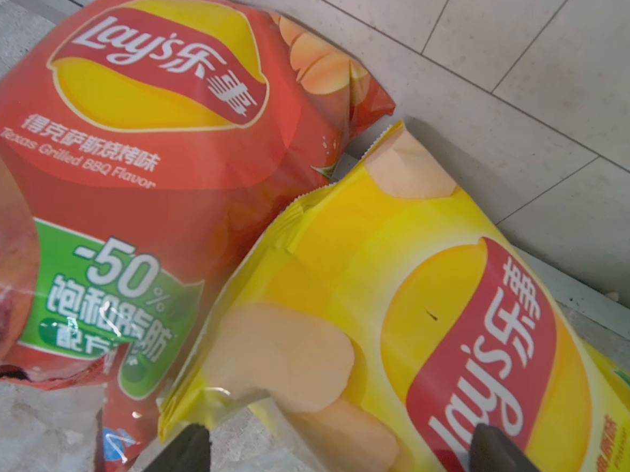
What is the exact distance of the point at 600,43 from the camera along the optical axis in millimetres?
120

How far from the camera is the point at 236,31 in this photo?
156 mm

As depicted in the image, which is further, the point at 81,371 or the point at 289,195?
the point at 289,195

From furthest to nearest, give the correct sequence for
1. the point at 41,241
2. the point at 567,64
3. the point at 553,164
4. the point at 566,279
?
the point at 566,279 > the point at 553,164 > the point at 567,64 > the point at 41,241

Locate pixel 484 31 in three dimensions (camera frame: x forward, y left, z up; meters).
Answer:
(0.136, -0.067, 0.075)

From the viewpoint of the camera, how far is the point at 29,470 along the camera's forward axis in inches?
6.66

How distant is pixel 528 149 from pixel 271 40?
0.436ft

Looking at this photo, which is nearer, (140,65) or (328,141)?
(140,65)

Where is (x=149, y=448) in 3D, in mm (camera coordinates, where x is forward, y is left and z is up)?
(172, 75, -91)

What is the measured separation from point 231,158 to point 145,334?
61mm

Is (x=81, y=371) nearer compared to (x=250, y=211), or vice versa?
(x=81, y=371)

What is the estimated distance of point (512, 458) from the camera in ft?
0.247

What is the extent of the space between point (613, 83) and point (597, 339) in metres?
0.154

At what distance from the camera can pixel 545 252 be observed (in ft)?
0.745

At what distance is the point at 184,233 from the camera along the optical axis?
0.120 metres

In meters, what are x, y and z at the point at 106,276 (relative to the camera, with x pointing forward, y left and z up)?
(0.109, 0.059, -0.011)

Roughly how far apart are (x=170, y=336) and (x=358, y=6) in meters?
0.143

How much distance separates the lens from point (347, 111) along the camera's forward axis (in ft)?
0.566

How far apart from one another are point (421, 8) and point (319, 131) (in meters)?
0.062

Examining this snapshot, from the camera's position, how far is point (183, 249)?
4.68 inches

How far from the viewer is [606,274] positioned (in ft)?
0.709

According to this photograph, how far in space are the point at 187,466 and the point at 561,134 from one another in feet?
0.598

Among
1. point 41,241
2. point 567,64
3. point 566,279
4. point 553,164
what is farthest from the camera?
point 566,279
